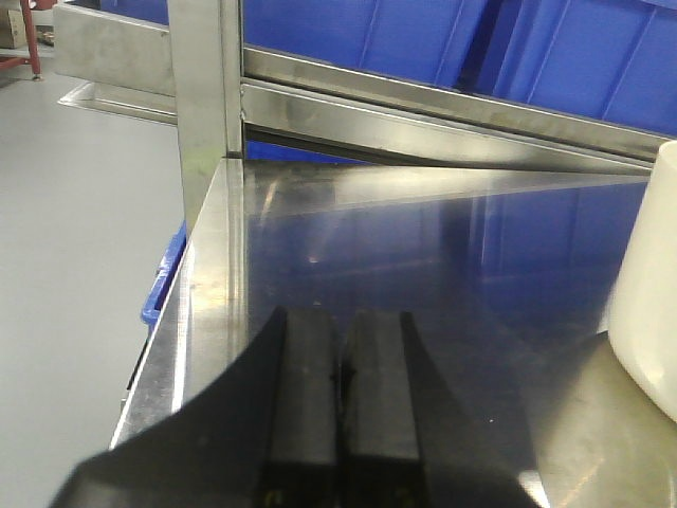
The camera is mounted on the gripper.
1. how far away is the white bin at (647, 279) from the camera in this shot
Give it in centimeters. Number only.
24.6
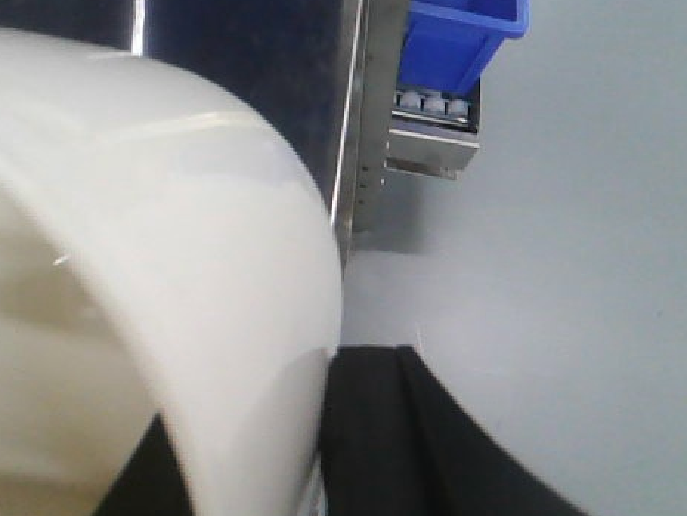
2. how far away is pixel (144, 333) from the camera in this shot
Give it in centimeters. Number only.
7.4
